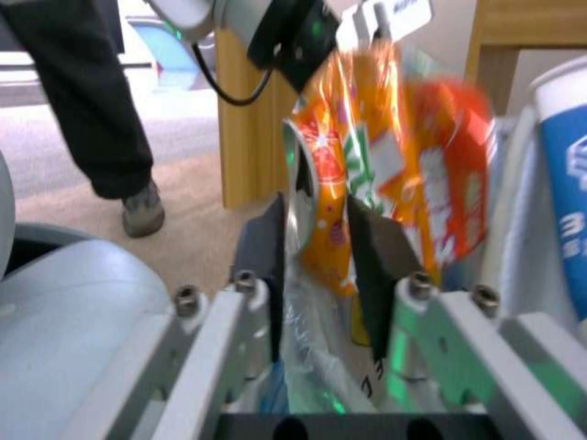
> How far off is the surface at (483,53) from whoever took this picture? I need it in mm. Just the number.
469
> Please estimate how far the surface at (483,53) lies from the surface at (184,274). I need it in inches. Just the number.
28.2
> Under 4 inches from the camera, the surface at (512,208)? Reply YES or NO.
NO
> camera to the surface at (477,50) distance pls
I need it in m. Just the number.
0.463
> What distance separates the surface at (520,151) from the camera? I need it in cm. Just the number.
19.9
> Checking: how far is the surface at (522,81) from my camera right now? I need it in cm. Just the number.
92.5
